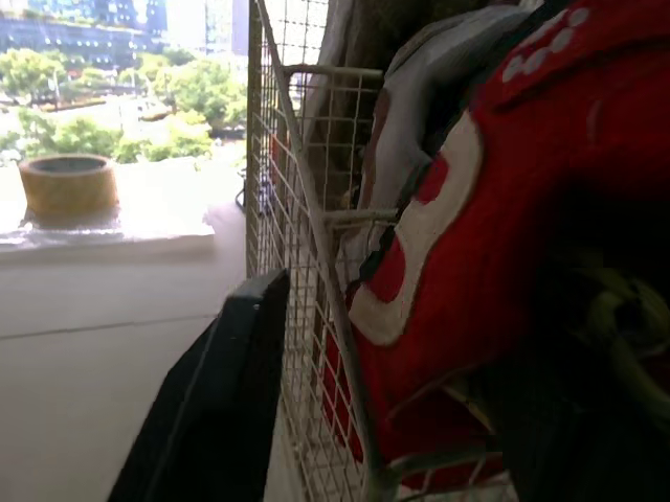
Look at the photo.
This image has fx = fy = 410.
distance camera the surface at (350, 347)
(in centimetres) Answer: 9.0 cm
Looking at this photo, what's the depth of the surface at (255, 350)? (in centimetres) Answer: 6.6 cm
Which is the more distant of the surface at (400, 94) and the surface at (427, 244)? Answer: the surface at (400, 94)
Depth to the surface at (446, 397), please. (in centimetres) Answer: 7.7 cm
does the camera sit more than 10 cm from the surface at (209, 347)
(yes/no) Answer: no
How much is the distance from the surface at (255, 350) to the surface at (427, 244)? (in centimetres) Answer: 3.3 cm
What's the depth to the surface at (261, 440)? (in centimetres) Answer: 6.5 cm
